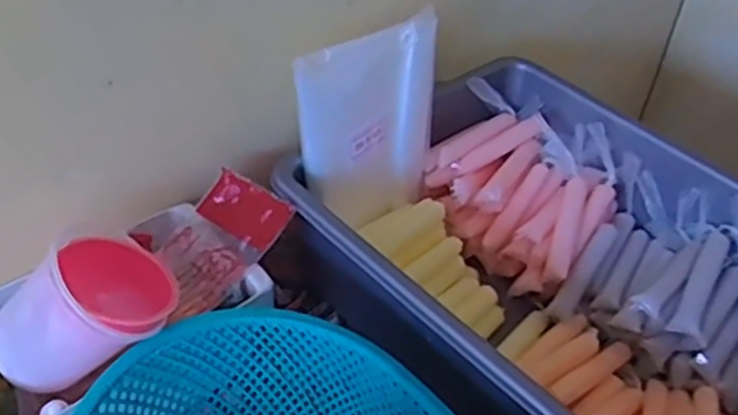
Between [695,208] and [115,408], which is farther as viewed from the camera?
[695,208]

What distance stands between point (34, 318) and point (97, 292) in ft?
0.20

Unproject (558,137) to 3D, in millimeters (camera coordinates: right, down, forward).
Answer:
(174, -66, 707)

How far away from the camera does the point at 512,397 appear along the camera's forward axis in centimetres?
45.5

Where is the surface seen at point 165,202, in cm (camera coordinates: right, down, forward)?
(-15.2, -0.4, 56.5)

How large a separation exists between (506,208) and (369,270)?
0.19 meters

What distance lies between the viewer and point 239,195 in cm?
57.0

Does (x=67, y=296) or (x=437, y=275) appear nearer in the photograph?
(x=67, y=296)

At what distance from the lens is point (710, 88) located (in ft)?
3.85

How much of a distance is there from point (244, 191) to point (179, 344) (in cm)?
13.2

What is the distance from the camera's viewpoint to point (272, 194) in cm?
56.4

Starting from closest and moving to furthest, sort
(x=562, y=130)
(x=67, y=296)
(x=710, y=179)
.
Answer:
(x=67, y=296), (x=710, y=179), (x=562, y=130)

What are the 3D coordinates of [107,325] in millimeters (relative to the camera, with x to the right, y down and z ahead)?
(-152, 68, 444)

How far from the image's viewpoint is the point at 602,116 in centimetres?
67.6

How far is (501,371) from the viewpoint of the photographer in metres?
0.46

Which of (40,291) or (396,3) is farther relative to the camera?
(396,3)

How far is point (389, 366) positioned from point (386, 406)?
0.082 ft

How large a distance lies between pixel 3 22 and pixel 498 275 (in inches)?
17.39

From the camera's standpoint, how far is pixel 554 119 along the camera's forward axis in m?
0.71

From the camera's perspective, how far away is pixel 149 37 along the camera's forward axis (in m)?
0.52

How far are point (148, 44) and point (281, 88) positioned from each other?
0.391 feet

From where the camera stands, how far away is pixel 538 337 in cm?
61.6

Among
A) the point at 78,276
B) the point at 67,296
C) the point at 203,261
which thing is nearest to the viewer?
the point at 67,296
